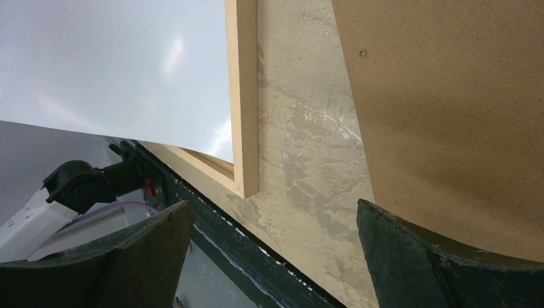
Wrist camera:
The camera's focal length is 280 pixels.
How far apart are the spot at pixel (192, 48) and the spot at pixel (229, 228) in real space, point to point?
=> 23.2 cm.
Can you measure the spot at pixel (527, 237) to the spot at pixel (300, 283)?
=> 21.7 cm.
Compute the depth of the spot at pixel (428, 135) in camera coordinates.
=> 15.3 cm.
The spot at pixel (527, 237) vs the spot at pixel (300, 283): is the first one nearer the camera?
=> Yes.
Camera-to-spot at pixel (111, 91) range?
=> 32.9 cm.
So is the spot at pixel (229, 228) further from the camera than 85 cm, would you say?
=> No.
Please estimate how far the spot at pixel (17, 43) lies from the spot at pixel (428, 135).
=> 42.1 cm.
Along the viewing direction, how far away is the spot at pixel (17, 43)?
=> 30.8 cm.
